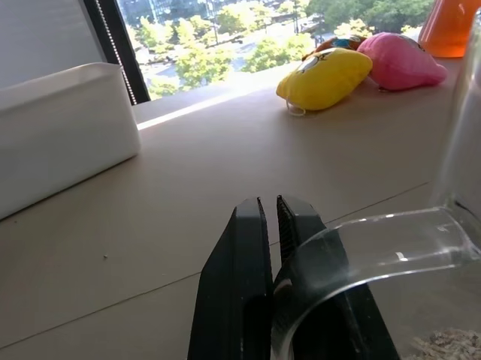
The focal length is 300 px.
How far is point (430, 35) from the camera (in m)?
0.388
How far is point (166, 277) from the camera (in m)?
0.162
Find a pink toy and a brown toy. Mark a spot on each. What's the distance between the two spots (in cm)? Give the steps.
Pink toy: at (403, 67), depth ≈ 31.5 cm
Brown toy: at (351, 43), depth ≈ 36.8 cm
Difference across the image ≈ 6.1 cm
Depth difference = 36.8 − 31.5 = 5.3 cm
Total distance = √(difference across the image² + depth difference²) = √(6.1² + 5.3²) = 8.1 cm
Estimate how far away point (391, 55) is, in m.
0.314
